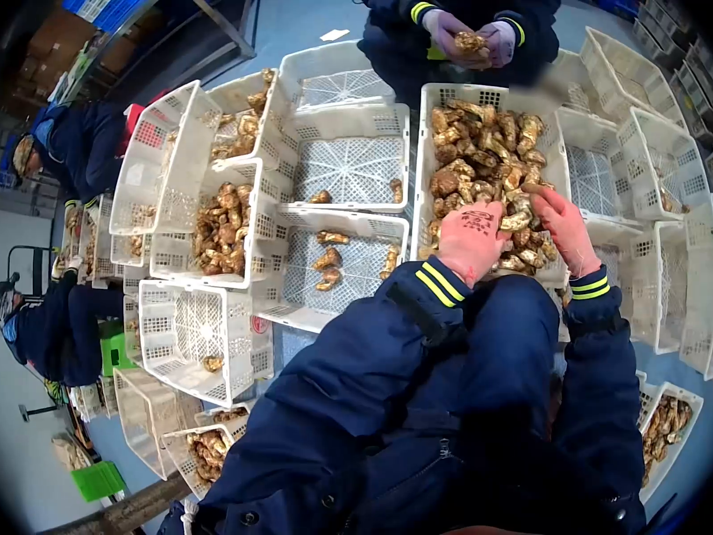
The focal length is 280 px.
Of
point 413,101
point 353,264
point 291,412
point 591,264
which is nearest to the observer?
point 291,412

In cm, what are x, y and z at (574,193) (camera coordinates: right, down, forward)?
(75.9, -25.7, 70.3)

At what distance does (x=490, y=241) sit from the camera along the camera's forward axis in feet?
0.985

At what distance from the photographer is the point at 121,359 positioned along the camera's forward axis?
38.33 inches

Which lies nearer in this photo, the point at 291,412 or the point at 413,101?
the point at 291,412

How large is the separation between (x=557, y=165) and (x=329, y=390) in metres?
0.643

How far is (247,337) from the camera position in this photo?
0.786 metres

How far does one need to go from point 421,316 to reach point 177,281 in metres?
0.749

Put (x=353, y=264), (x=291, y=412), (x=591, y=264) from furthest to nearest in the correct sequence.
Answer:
(x=353, y=264) > (x=591, y=264) > (x=291, y=412)

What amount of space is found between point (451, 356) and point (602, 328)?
242 mm

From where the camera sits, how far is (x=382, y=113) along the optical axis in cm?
81.3

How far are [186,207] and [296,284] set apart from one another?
0.465 meters

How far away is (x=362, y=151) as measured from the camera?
36.12 inches

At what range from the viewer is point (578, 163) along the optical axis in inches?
27.24

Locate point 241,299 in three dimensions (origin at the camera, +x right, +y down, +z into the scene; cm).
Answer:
(-35.4, 9.9, 79.2)

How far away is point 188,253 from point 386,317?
0.904 metres

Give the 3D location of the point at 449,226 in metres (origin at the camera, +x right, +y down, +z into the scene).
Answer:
(0.119, -0.052, 0.334)

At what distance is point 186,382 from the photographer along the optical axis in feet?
2.447

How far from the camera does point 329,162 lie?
0.943 meters

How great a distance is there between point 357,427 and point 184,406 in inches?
42.01

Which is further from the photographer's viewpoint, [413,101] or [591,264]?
[413,101]

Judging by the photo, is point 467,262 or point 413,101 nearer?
point 467,262

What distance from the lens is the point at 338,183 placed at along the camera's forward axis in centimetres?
93.1
